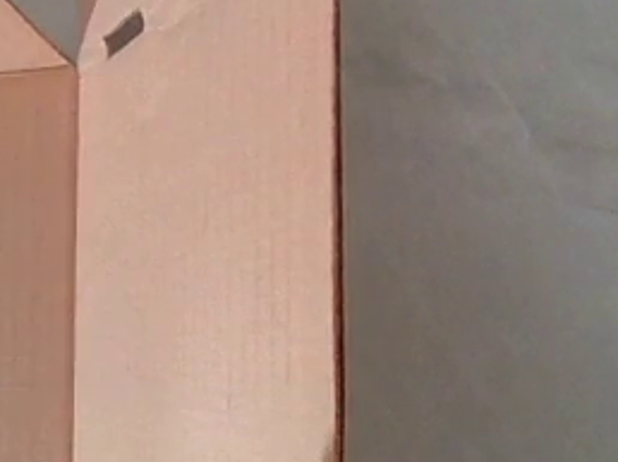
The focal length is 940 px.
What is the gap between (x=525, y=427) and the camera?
0.180m

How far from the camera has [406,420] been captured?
0.604 feet

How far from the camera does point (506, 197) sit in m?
0.182

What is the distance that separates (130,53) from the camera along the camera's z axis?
0.583 ft

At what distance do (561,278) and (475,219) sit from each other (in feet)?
0.065

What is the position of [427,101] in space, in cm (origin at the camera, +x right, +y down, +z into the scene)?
(2.3, -2.6, 18.5)

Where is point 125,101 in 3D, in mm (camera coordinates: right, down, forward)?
(-35, -25, 179)

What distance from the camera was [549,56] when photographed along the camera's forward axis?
7.12 inches

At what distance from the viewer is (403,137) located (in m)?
0.186

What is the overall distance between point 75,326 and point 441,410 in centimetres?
7.6

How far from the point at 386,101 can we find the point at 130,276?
61mm

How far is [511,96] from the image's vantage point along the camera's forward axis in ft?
0.597

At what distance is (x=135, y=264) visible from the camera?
171mm

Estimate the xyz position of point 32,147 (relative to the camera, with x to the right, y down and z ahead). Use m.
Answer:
(-0.059, -0.018, 0.200)

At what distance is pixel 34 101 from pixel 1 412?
6.6cm

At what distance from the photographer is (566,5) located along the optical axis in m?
0.181

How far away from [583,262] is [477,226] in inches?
0.82

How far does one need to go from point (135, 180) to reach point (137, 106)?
1.4 centimetres
